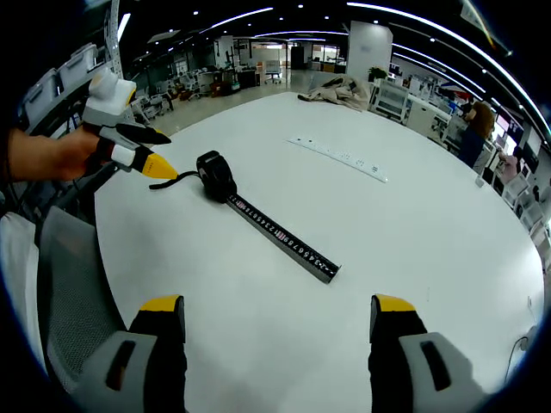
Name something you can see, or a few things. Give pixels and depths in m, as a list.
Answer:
- case (213, 174): 0.299 m

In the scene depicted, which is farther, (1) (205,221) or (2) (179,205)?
(2) (179,205)

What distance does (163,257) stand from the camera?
0.859 feet

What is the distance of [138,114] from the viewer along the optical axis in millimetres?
2846

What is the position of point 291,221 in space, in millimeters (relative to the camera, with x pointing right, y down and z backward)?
(21, 15, -311)

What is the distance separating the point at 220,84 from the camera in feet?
11.751

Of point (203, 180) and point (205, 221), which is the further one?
point (203, 180)

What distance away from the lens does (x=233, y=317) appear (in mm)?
208

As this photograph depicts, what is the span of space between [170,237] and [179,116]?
384.8 centimetres

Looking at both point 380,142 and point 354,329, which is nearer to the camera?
point 354,329

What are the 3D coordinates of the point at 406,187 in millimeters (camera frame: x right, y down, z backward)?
(323, -65, -375)

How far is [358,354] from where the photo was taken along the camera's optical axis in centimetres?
16.7

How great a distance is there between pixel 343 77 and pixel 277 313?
1.264 meters

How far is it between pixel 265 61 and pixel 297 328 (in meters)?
6.214

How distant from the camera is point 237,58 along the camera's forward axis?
148.75 inches

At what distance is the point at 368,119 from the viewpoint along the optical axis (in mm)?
688

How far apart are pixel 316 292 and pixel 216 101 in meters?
4.428

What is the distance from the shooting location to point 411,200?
1.131 feet
